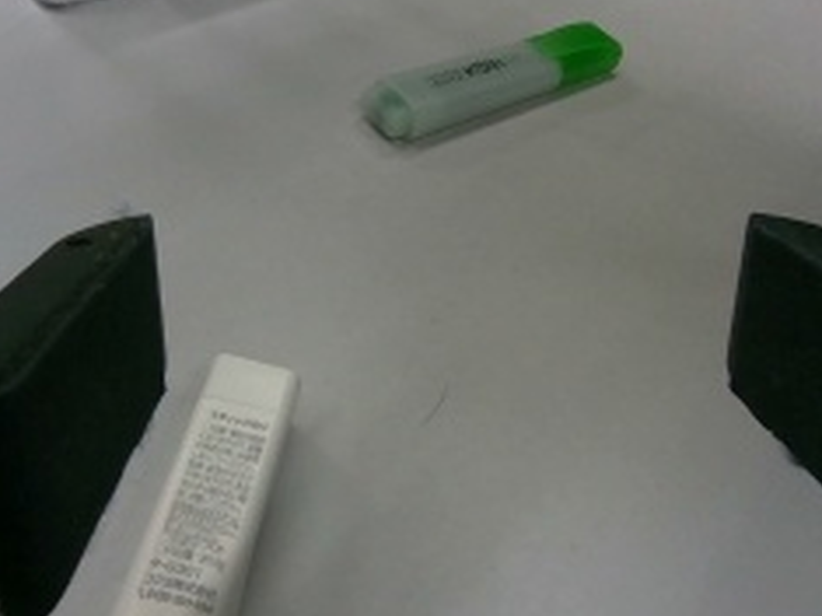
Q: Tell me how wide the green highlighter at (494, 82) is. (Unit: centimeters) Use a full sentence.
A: From the image, the width of the green highlighter at (494, 82) is estimated at 2.3 centimeters.
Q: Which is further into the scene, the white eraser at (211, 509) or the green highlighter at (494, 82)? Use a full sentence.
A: Of the white eraser at (211, 509) and the green highlighter at (494, 82), the one sitting further away is the green highlighter.
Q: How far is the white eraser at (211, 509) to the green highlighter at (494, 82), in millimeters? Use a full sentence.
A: Measured point to point, the white eraser at (211, 509) and the green highlighter at (494, 82) are 184 millimeters apart.
